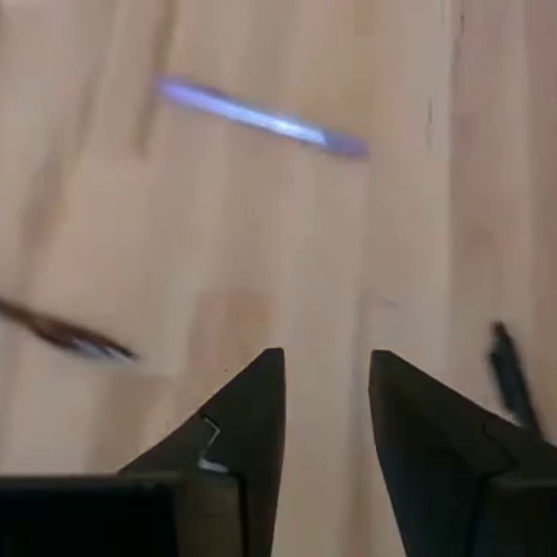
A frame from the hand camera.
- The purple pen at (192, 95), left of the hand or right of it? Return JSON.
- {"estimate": "left"}
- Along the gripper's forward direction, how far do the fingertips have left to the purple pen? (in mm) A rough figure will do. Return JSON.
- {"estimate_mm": 232}
